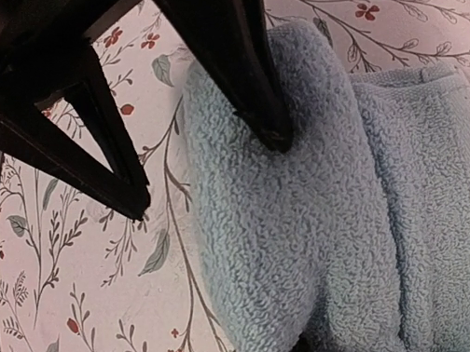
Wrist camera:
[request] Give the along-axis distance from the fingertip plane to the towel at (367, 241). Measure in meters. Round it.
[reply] Approx. 0.01 meters.
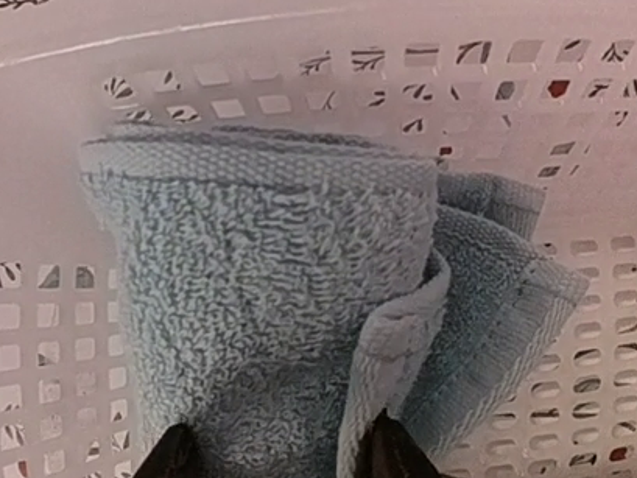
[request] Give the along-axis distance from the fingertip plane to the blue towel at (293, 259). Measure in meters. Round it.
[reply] Approx. 0.01 meters.
